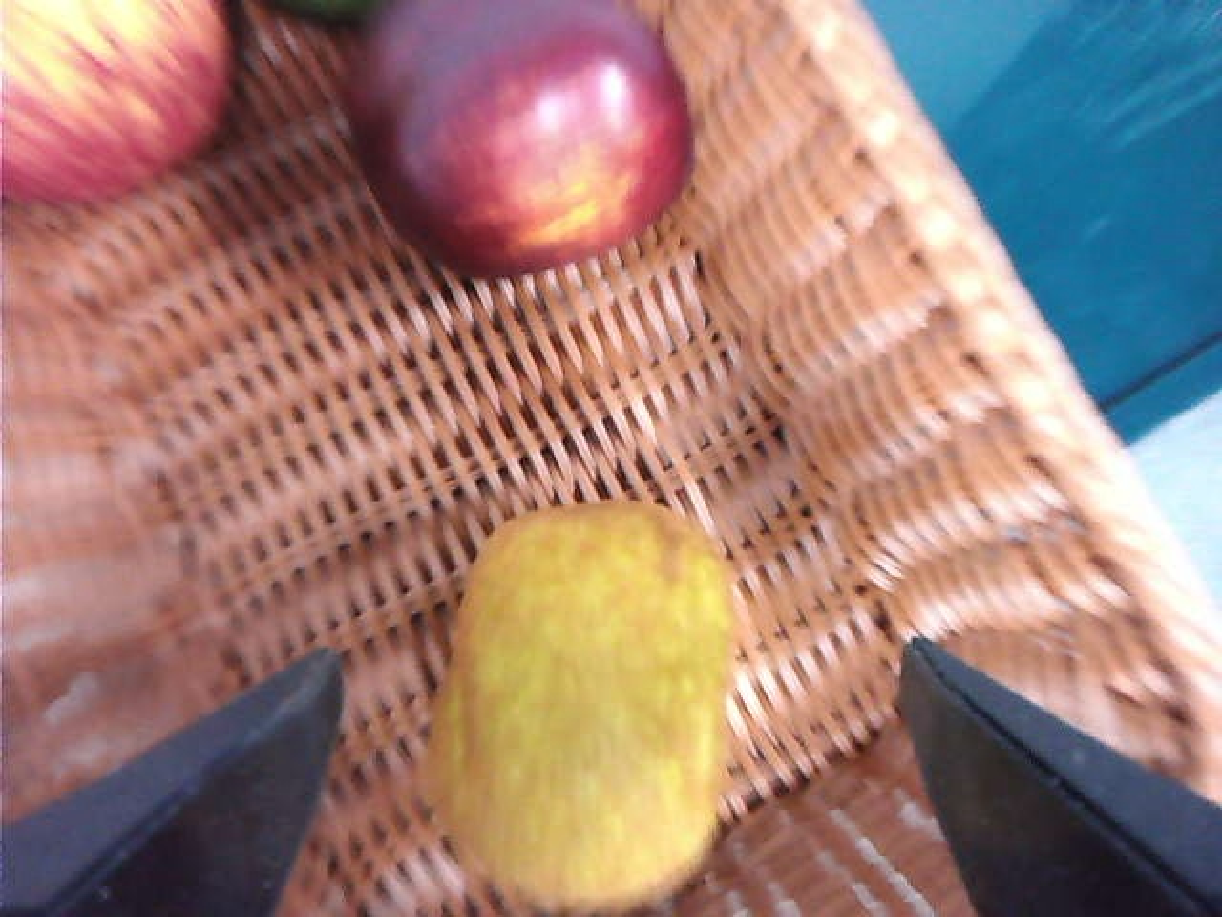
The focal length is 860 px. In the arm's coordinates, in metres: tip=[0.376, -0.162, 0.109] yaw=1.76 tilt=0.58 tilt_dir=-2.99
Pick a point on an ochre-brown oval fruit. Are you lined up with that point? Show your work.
Ochre-brown oval fruit: at (583, 698)
Going straight down, the gripper lands at: (630, 666)
Offset right in the picture ≈ -0.007 m
Offset up in the picture ≈ -0.005 m
Picture right, in the arm's axes = (cos(yaw), sin(yaw)) = (cos(1.76), sin(1.76)) = (-0.188, 0.982)
Picture up, in the arm's axes = (-sin(yaw), cos(yaw)) = (-0.982, -0.188)
Move = offset right · picture right + offset up · picture up = -0.007 · (-0.188, 0.982) + (-0.005) · (-0.982, -0.188) = (0.006, -0.006) m
New position = tip + move = (0.376, -0.162) + (0.006, -0.006) = (0.382, -0.168) m
Distance to move = √(0.006² + (-0.006)²) = 0.008 m
Lined up (within 0.02 m)? 0.008 < 0.02, so yes
